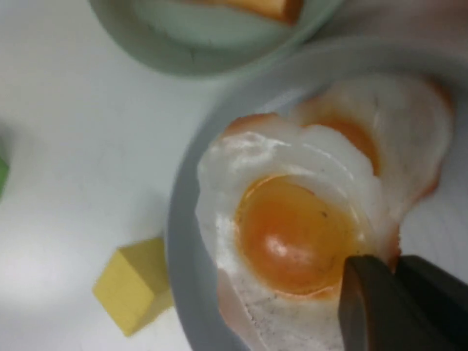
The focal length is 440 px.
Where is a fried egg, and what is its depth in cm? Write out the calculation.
Position in the image: (389, 110)
Edges: (342, 80), (439, 173)
Size in pixels = √((439 − 342)² + (173 − 80)²) = 134 px
Actual size ≈ 5.9 cm
Distance = focal length × actual size ÷ size in pixels = 440 × 5.9 ÷ 134 = 19.4 cm
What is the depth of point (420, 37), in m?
0.19
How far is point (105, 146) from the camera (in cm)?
30.9
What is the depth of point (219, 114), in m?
0.23
